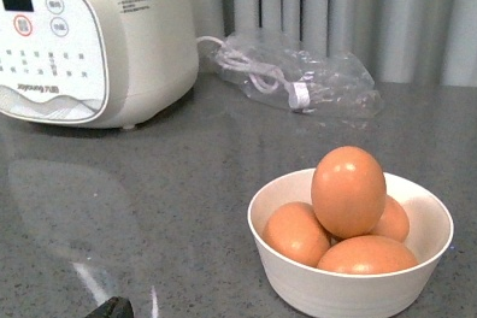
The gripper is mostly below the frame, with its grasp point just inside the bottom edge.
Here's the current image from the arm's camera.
To grasp the white bowl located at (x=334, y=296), the jaws have to slide right.
Lining my fingers up with the topmost egg takes a sideways move of 27 millimetres to the right.
In the gripper's forward direction, the gap from the tips to the topmost egg measures 150 millimetres.
